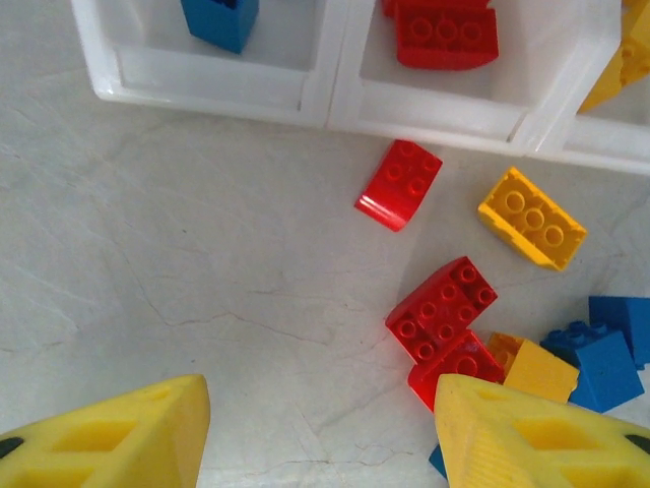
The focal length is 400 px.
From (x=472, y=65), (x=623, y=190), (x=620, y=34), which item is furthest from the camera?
(x=623, y=190)

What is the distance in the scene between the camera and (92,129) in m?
0.228

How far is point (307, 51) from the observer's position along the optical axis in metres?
0.247

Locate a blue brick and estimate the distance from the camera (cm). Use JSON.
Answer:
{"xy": [220, 18], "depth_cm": 20.9}

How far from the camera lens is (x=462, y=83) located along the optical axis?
26.1 centimetres

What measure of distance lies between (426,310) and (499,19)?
19.6 centimetres

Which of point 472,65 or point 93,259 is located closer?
point 93,259

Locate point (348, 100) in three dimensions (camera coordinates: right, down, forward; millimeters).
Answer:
(15, -75, 206)

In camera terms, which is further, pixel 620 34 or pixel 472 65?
pixel 472 65

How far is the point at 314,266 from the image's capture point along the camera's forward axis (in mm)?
239

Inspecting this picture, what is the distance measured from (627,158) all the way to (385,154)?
0.143 meters

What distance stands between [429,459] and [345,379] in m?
0.070

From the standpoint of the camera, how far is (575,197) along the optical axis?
0.268 metres

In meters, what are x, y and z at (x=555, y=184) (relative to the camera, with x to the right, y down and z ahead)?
(0.159, -0.041, 0.267)

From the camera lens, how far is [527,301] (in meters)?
0.256

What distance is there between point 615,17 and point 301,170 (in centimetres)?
17.4

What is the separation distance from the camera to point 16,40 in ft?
0.743

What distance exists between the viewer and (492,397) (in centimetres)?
7.7
